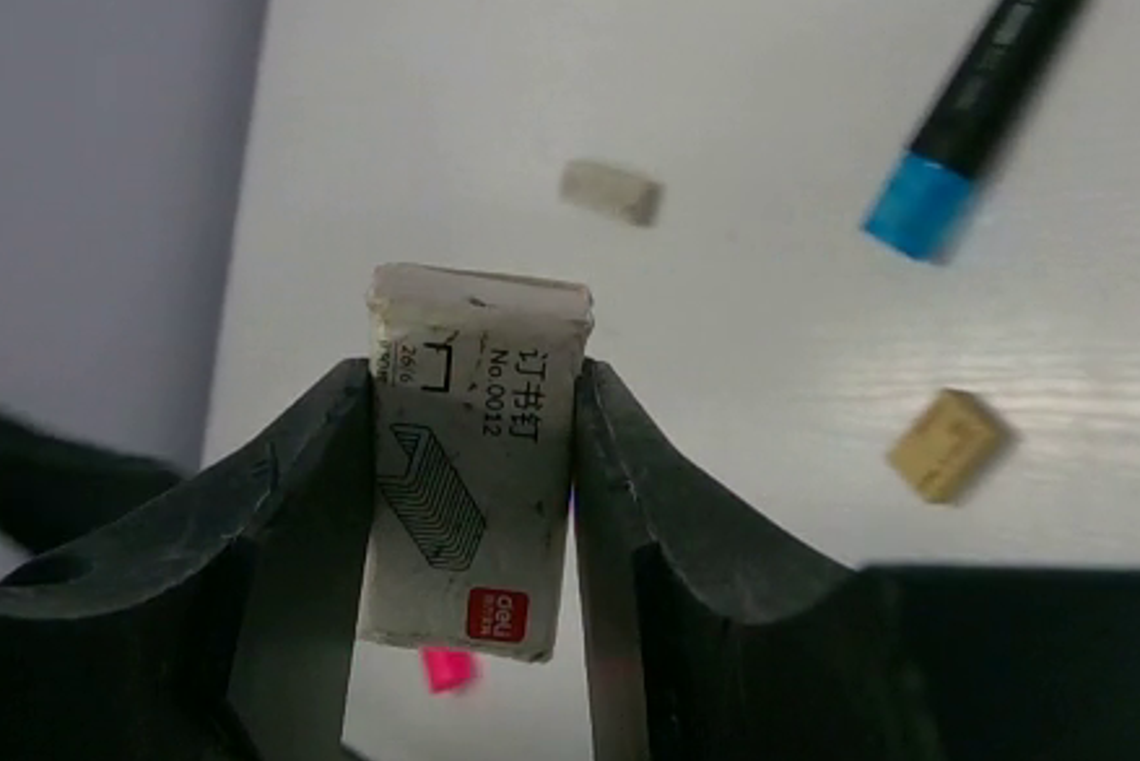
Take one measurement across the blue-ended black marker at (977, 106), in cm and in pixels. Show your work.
Real span ≈ 2.4 cm
Edge pixels: (943, 86), (1008, 124)
Span in pixels = √((1008 − 943)² + (124 − 86)²) = 75 px
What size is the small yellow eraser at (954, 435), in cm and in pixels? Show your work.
Real span ≈ 3.5 cm
Edge pixels: (908, 482), (983, 407)
Span in pixels = √((983 − 908)² + (482 − 407)²) = 106 px
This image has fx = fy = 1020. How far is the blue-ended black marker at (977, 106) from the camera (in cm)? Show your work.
Depth = focal length × real span ÷ span in pixels = 1020 × 2.4 ÷ 75 = 32.6 cm
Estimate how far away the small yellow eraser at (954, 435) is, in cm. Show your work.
Depth = focal length × real span ÷ span in pixels = 1020 × 3.5 ÷ 106 = 33.7 cm
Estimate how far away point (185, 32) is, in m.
0.845
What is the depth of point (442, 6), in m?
0.630
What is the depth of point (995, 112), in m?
0.333
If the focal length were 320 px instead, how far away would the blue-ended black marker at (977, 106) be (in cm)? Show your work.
Depth = focal length × real span ÷ span in pixels = 320 × 2.4 ÷ 75 = 10.2 cm
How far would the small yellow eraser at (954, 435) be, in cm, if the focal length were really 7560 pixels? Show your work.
Depth = focal length × real span ÷ span in pixels = 7560 × 3.5 ÷ 106 = 249.6 cm
